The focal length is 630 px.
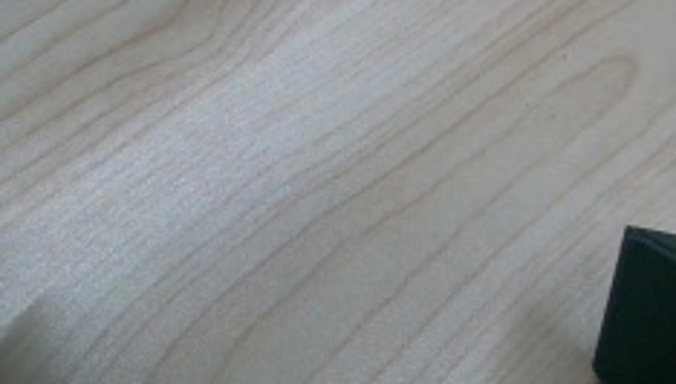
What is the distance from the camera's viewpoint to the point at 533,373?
0.14m

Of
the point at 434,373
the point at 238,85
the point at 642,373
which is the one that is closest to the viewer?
the point at 642,373

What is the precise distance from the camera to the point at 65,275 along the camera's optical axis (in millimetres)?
131

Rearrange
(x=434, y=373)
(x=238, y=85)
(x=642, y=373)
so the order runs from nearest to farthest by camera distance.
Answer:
(x=642, y=373) → (x=434, y=373) → (x=238, y=85)

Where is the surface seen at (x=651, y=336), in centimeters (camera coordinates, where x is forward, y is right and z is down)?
(9.5, 4.4, 2.1)

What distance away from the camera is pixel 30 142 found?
0.15 m

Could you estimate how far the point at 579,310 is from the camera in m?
0.15

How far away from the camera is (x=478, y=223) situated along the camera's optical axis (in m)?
0.15

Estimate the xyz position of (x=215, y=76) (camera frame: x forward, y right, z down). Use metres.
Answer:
(0.164, -0.032, -0.030)

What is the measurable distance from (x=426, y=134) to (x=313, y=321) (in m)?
0.06

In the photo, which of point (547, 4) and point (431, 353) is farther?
point (547, 4)

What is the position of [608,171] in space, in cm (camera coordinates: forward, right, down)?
(16.7, 6.5, -0.4)

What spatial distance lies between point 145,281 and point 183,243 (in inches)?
0.48

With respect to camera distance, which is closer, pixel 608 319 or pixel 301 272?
pixel 608 319

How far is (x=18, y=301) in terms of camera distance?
12.7 centimetres

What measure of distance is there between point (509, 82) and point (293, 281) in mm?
82

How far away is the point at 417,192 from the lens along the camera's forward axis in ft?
0.51

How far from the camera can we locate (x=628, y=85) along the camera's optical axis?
181mm

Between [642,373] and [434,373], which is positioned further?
[434,373]

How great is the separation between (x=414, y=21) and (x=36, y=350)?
5.13 inches

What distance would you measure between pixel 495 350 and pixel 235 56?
97mm

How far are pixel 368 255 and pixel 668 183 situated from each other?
0.257 feet

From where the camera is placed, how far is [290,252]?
0.14 meters
